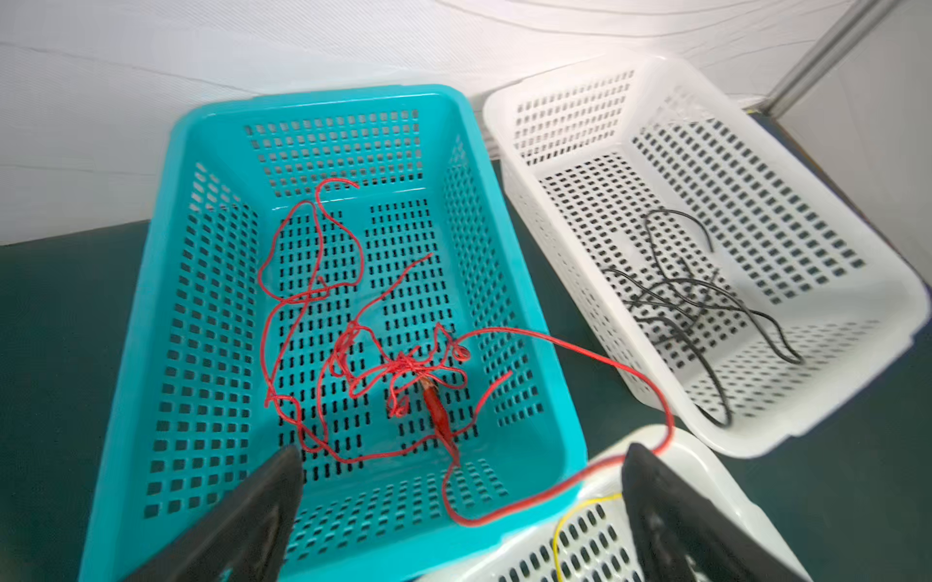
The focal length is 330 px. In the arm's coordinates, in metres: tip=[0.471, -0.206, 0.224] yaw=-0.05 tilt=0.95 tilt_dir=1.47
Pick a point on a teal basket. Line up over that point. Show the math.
Teal basket: at (192, 433)
Going straight down, the gripper lands at: (440, 464)
Error right in the image ≈ -0.165 m
Error up in the image ≈ 0.019 m
Image right, in the arm's axes = (cos(yaw), sin(yaw)) = (cos(-0.05), sin(-0.05)) = (0.999, -0.050)
Image up, in the arm's axes = (-sin(yaw), cos(yaw)) = (0.050, 0.999)
Move = error right · image right + error up · image up = -0.165 · (0.999, -0.050) + 0.019 · (0.050, 0.999) = (-0.164, 0.027) m
New position = tip + move = (0.471, -0.206) + (-0.164, 0.027) = (0.307, -0.179) m
Distance to move = √((-0.164)² + 0.027²) = 0.166 m
Already lined up (within 0.02 m)? 0.166 ≥ 0.02, so no
